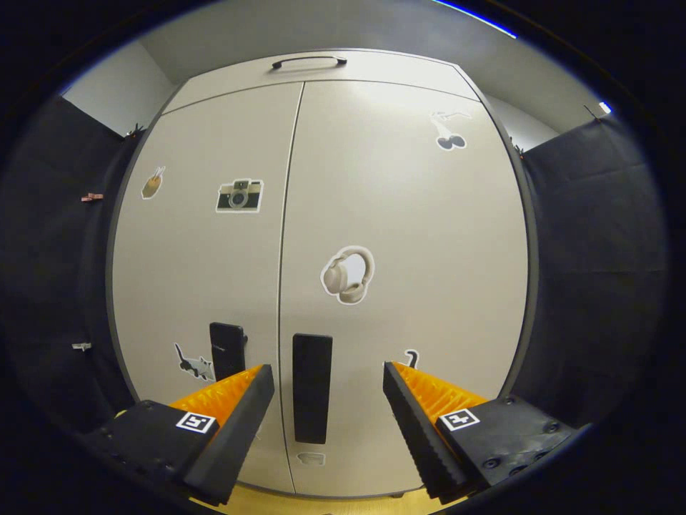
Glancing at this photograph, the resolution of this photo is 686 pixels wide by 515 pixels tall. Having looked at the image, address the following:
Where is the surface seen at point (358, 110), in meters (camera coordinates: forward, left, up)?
(0.206, -0.021, 0.185)

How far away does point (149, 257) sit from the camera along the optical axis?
19.0cm

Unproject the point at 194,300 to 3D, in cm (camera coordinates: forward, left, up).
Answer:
(19.0, 14.7, -4.8)

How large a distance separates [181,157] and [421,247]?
29.1 centimetres

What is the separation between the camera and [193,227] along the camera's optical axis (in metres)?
0.194

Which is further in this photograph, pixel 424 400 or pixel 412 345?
pixel 412 345

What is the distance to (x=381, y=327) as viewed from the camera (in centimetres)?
18.8

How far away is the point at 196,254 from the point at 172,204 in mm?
78

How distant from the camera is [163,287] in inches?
7.44

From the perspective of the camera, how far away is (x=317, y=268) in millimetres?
192

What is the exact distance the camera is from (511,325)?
0.184 metres

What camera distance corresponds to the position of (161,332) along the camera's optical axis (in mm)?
186

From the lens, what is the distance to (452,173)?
198 millimetres

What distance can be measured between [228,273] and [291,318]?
0.076 meters

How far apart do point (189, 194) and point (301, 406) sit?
26.1 cm

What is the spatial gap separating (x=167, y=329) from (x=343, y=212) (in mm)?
235

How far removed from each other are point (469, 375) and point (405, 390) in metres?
0.136

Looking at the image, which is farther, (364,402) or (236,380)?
(364,402)

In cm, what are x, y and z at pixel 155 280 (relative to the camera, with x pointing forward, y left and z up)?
(18.9, 20.5, -2.7)

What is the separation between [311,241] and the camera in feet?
0.637
